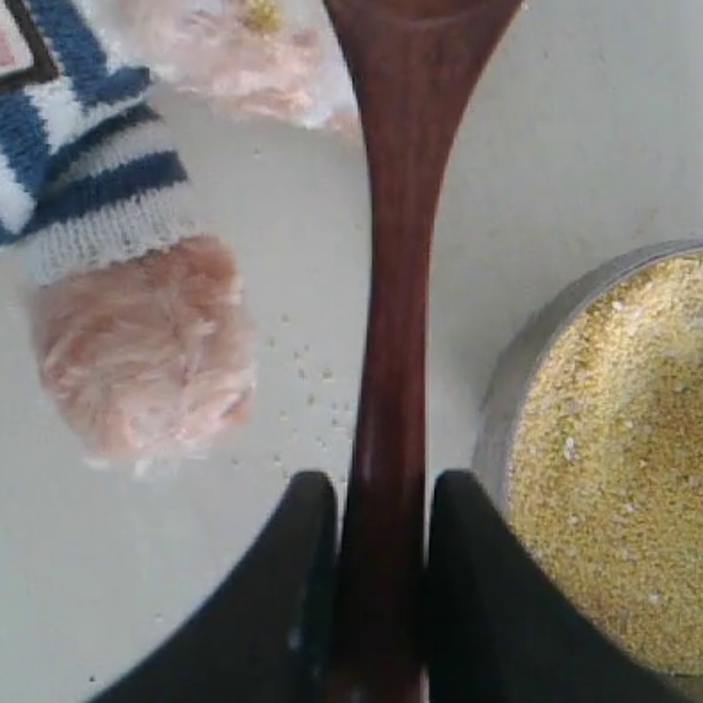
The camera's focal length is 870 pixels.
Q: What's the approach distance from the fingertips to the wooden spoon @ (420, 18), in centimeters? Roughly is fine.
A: 2 centimetres
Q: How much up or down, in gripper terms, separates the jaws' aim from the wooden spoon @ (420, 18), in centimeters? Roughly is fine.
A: 7 centimetres up
